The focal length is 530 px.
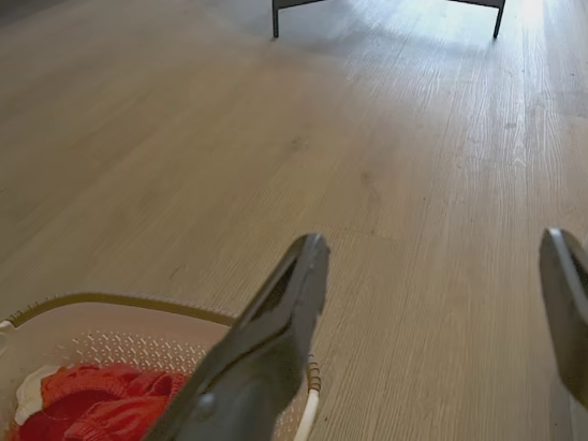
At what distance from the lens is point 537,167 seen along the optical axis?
3.237 feet

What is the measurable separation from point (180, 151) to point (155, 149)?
45 mm

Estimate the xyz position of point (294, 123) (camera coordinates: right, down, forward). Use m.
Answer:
(0.002, -0.202, 1.134)

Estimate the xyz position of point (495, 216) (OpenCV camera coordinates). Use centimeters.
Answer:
(34.5, -0.3, 88.1)

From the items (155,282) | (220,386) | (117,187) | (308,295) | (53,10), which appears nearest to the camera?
(220,386)

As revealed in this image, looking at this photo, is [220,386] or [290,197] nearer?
[220,386]

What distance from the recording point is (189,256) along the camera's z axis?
2.777ft

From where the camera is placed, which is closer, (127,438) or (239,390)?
(239,390)

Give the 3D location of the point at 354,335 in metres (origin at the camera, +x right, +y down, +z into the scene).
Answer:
(0.081, 0.149, 0.714)

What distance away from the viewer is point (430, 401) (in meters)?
0.63

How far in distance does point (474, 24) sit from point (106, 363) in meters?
1.50

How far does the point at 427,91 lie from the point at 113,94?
2.288 ft

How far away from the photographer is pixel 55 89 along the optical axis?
125.3 centimetres

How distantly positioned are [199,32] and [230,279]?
93.5 centimetres

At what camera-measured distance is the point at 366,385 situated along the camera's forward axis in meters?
0.66

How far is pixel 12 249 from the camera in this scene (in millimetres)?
879

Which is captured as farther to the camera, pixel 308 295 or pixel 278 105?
pixel 278 105

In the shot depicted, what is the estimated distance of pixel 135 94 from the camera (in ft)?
4.06

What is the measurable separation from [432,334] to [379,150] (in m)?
0.45

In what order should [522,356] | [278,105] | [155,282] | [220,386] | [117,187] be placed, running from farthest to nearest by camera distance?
1. [278,105]
2. [117,187]
3. [155,282]
4. [522,356]
5. [220,386]

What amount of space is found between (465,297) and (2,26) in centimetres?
140.2

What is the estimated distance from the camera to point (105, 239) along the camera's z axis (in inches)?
34.77

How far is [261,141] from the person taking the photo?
3.552ft
